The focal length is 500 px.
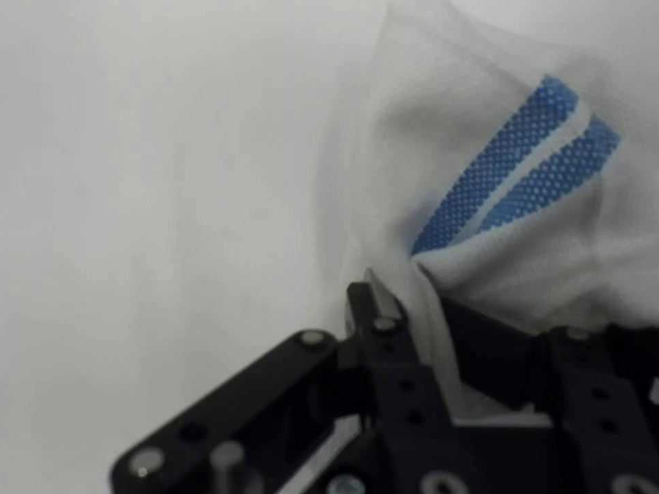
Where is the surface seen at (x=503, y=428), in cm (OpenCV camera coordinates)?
(3.3, 3.4, 9.7)

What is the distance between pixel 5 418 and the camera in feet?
1.00

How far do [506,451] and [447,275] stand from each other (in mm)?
63

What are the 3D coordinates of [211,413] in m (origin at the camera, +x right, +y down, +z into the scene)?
(-0.023, 0.032, 0.095)

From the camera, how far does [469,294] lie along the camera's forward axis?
0.498ft

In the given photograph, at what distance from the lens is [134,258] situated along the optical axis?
235 mm

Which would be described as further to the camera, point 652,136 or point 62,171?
point 62,171

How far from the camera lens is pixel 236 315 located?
0.705 feet

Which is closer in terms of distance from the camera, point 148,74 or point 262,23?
point 262,23

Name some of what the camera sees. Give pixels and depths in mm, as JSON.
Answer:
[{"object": "towel", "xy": [614, 254], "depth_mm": 138}]

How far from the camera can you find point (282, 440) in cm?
10.8

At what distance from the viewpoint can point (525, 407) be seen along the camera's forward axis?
0.308 feet

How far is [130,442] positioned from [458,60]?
0.779ft

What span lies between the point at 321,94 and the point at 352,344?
0.10 metres

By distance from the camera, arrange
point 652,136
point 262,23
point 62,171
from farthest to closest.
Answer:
point 62,171 > point 262,23 > point 652,136

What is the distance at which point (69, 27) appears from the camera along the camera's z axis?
0.23 m

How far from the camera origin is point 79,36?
22.8 centimetres

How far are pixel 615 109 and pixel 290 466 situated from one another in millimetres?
125
